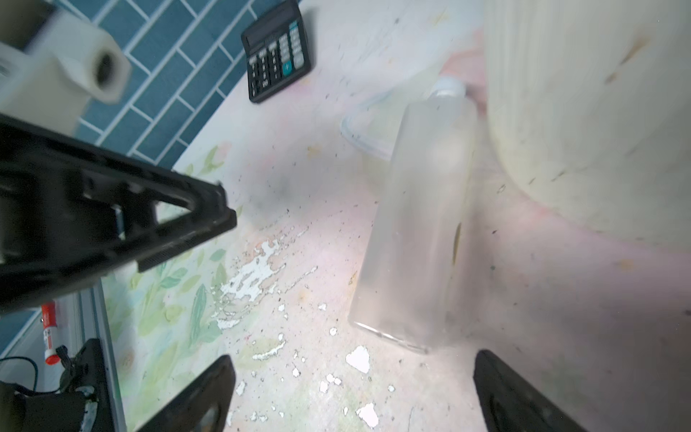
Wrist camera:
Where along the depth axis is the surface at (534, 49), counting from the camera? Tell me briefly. Somewhere near 10.5cm.
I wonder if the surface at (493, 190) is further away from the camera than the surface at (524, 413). Yes.
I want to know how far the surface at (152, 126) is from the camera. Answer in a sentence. I'd estimate 45.8cm.
